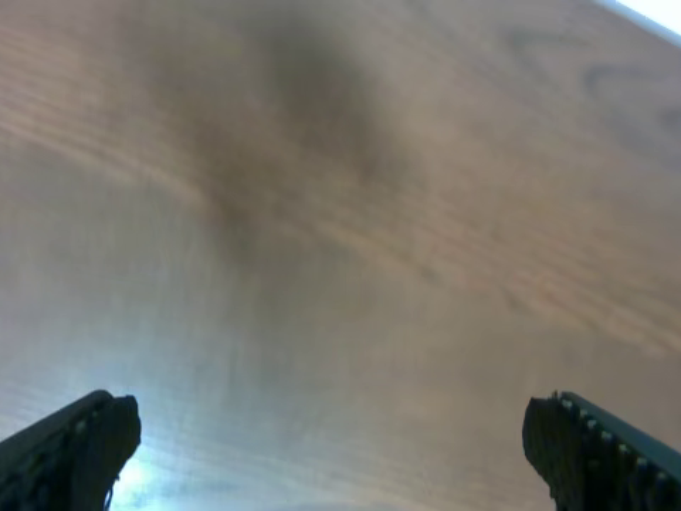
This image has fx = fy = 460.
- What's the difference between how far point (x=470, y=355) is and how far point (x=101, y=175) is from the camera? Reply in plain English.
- By about 6.6 cm.
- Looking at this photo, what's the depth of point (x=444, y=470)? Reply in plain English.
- Point (x=444, y=470) sits about 36.8 cm away.
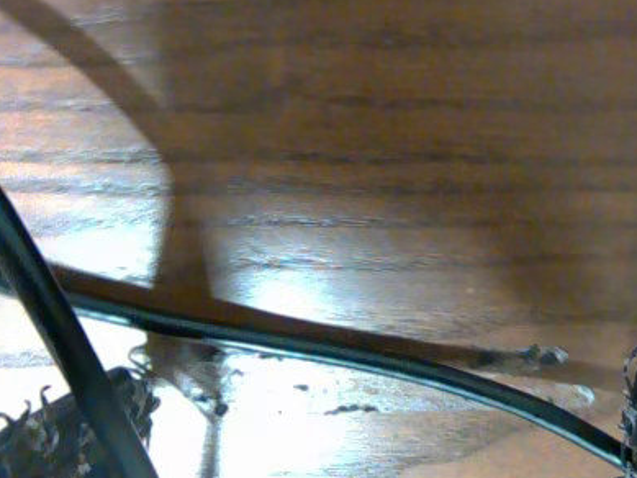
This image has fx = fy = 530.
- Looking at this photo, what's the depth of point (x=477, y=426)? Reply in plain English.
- Point (x=477, y=426) sits about 10.8 cm away.
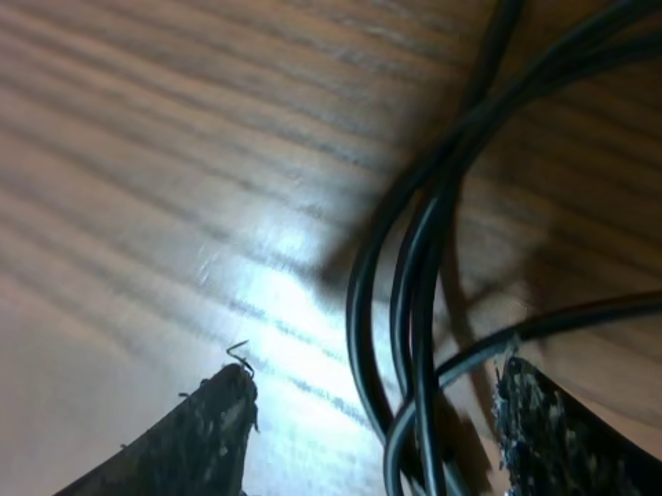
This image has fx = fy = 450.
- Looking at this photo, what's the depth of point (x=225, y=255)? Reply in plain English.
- Point (x=225, y=255) sits about 12.1 cm away.
